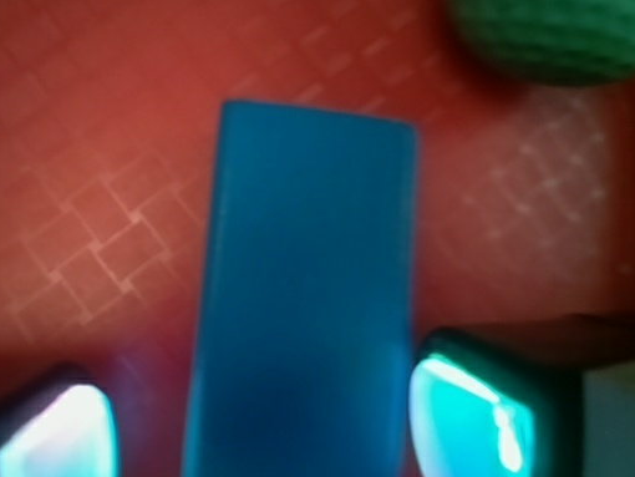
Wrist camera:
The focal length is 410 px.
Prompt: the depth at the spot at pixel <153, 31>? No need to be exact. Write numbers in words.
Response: Seventy-five millimetres

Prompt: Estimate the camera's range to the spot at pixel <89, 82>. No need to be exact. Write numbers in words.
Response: Seventy-two millimetres

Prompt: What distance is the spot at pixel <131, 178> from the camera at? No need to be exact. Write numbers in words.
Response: Seventy-three millimetres

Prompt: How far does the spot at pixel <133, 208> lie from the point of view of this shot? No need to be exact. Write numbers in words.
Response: Seventy-three millimetres

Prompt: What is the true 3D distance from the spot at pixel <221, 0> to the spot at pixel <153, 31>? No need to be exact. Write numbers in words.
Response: Fifteen millimetres

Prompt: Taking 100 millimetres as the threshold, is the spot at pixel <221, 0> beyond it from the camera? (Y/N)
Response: N

